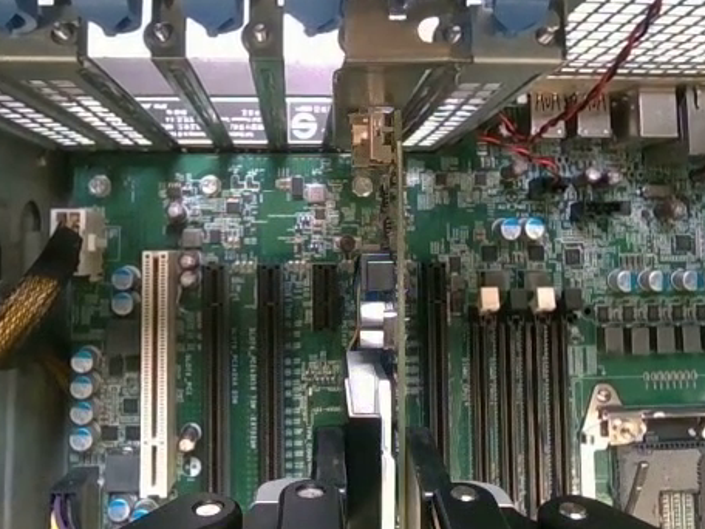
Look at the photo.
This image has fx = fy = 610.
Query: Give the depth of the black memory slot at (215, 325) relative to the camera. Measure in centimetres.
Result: The depth is 22.8 cm.
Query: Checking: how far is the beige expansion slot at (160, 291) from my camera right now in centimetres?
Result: 22.0 cm, roughly.
